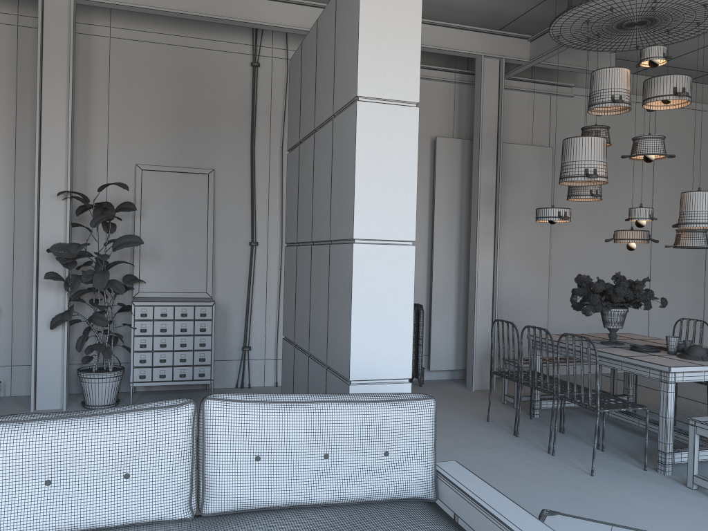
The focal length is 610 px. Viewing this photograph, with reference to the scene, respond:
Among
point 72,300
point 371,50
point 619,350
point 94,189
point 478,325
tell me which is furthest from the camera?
point 478,325

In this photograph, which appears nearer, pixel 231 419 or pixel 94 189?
pixel 231 419

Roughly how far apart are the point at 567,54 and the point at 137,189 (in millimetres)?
5281

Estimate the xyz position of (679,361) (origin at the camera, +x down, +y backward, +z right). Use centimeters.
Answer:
(72, -459, 244)

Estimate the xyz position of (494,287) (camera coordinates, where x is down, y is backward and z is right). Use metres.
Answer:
(0.26, -7.19, 1.64)

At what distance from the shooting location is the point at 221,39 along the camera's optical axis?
681cm

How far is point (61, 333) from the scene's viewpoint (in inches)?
228

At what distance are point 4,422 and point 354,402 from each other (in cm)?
130

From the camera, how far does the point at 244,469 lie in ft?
7.87

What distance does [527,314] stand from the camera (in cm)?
787

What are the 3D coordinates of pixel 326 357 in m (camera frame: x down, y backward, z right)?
(0.61, -4.03, -0.18)

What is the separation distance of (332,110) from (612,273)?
19.3 ft

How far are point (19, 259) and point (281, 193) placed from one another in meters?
2.81

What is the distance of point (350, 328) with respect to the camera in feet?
11.6

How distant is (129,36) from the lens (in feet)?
21.4

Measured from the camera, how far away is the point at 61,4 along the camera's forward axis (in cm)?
574

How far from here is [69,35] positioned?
5767 millimetres

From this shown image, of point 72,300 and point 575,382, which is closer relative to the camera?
point 575,382

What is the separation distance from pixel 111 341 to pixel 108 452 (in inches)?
162

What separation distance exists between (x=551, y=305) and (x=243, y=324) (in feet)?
13.4

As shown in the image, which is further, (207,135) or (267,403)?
(207,135)

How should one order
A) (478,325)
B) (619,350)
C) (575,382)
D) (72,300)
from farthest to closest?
(478,325) → (72,300) → (619,350) → (575,382)

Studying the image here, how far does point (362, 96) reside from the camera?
11.6 feet
